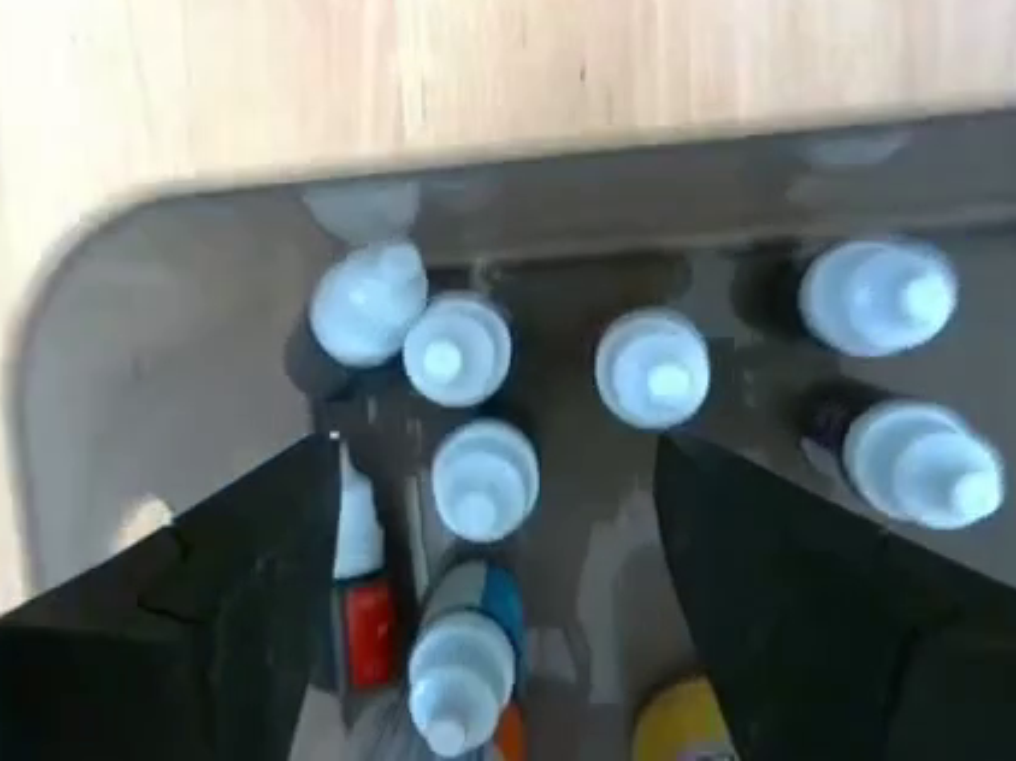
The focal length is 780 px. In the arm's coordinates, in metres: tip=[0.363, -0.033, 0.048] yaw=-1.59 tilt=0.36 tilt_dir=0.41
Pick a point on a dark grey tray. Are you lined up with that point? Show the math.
Dark grey tray: at (114, 307)
Going straight down, the gripper lands at: (512, 453)
Error right in the picture ≈ -0.092 m
Error up in the picture ≈ 0.024 m
Picture right, in the arm's axes = (cos(yaw), sin(yaw)) = (cos(-1.59), sin(-1.59)) = (-0.019, -1.000)
Picture up, in the arm's axes = (-sin(yaw), cos(yaw)) = (1.000, -0.019)
Move = error right × picture right + error up × picture up = -0.092 × (-0.019, -1.000) + 0.024 × (1.000, -0.019) = (0.026, 0.092) m
New position = tip + move = (0.363, -0.033) + (0.026, 0.092) = (0.389, 0.059) m
Distance to move = √(0.026² + 0.092²) = 0.096 m
Lined up (within 0.02 m)? 0.096 ≥ 0.02, so no
